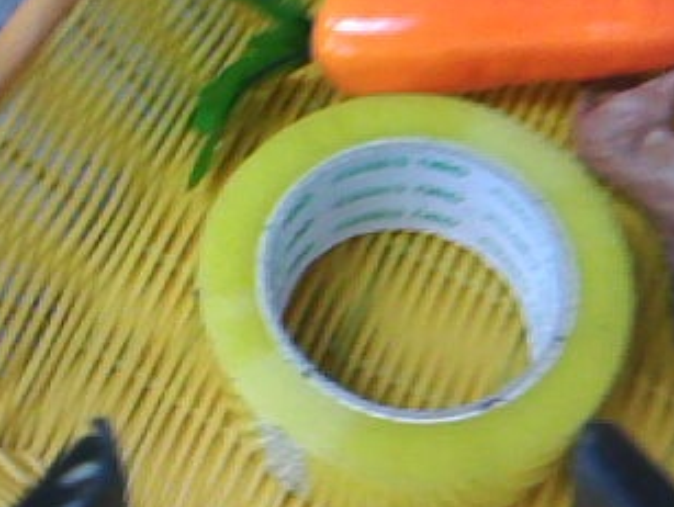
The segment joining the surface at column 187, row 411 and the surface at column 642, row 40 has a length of 17cm.
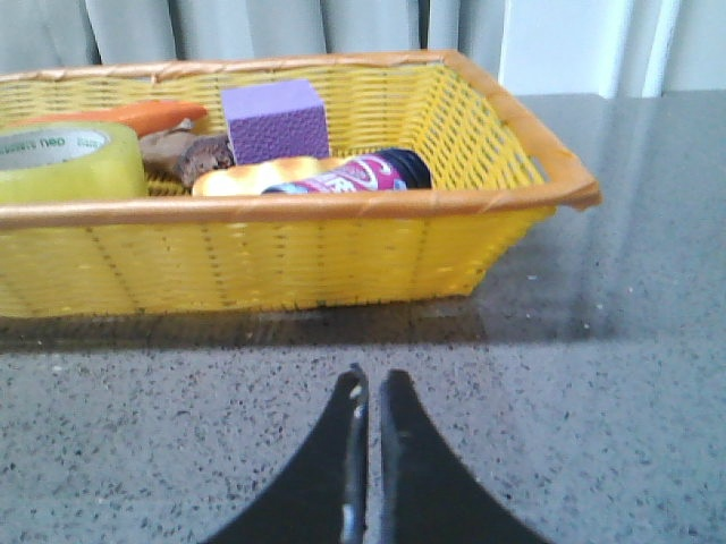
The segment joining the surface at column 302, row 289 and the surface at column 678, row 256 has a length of 21cm.
